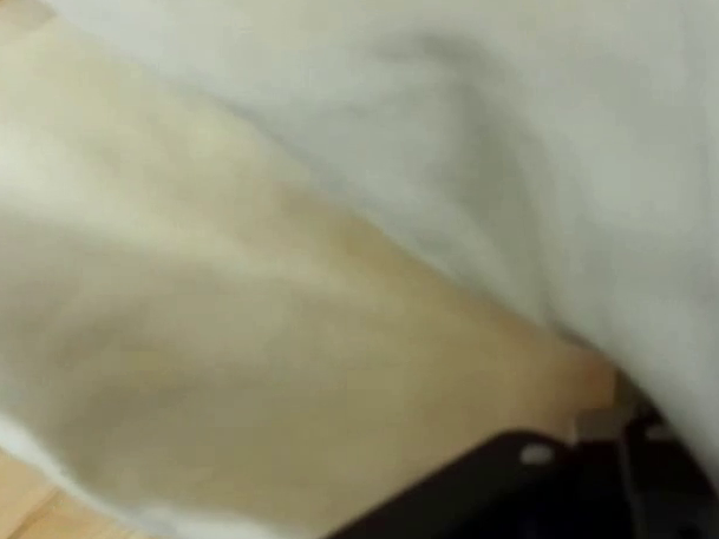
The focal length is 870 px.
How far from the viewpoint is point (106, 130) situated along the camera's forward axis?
0.21m

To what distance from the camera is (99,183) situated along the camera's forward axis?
0.22 m

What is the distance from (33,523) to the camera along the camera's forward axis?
0.36 m

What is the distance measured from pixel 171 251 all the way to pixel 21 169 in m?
0.04

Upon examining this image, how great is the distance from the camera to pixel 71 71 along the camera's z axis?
21.5 cm

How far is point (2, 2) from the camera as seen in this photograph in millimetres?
216

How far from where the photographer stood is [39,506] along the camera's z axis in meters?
0.36

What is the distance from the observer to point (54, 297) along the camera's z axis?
220 millimetres

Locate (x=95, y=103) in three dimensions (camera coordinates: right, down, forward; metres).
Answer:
(-0.059, -0.038, 0.215)

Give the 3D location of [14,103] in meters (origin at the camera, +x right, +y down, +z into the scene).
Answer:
(-0.077, -0.038, 0.218)

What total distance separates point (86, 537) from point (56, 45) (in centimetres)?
23.3

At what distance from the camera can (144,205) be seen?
216 millimetres

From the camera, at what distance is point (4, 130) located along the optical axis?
219 mm

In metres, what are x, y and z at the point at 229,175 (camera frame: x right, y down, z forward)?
(-0.029, -0.022, 0.212)
